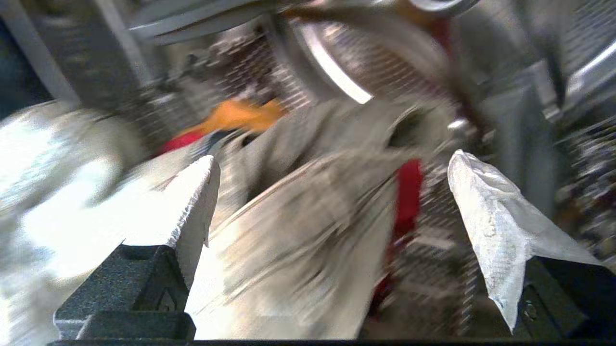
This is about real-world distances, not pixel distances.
est. distance the spot at (x=596, y=75) to the spot at (x=548, y=96)	5.3 centimetres
camera-to-spot at (x=570, y=64) distance	39.5 centimetres
depth reading for the spot at (x=575, y=179)	33.6 centimetres
which farther the spot at (x=548, y=96) or the spot at (x=272, y=15)	The spot at (x=272, y=15)
depth to the spot at (x=587, y=70)	38.9 centimetres
the spot at (x=596, y=75) camera range	38.5 centimetres
the spot at (x=536, y=72) observed depth	41.2 centimetres
